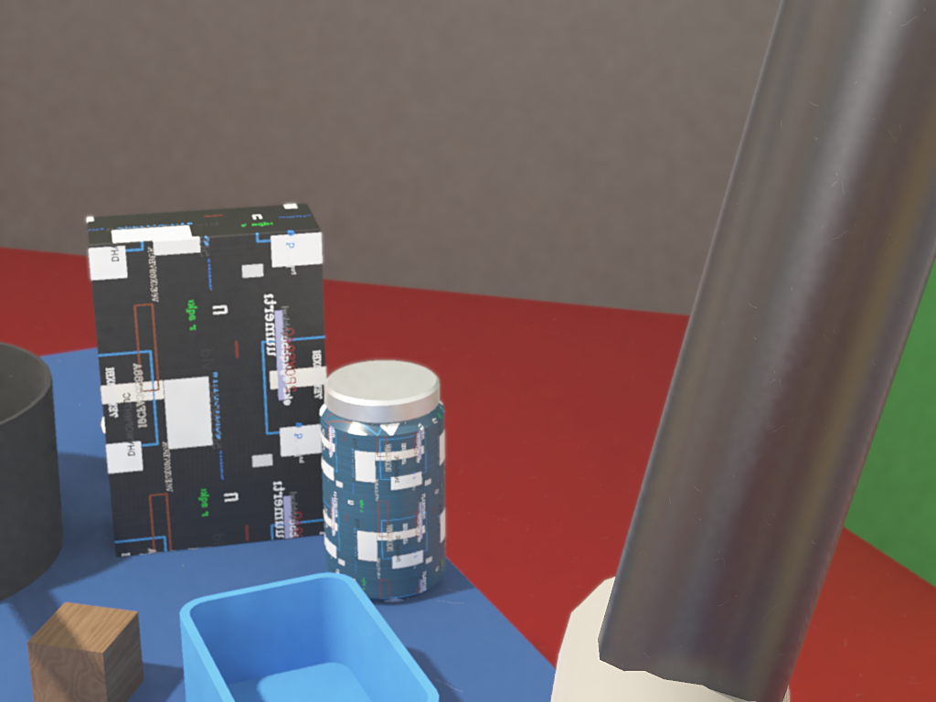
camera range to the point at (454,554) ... 231.3 cm
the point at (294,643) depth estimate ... 90.5 cm
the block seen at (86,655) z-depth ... 85.4 cm
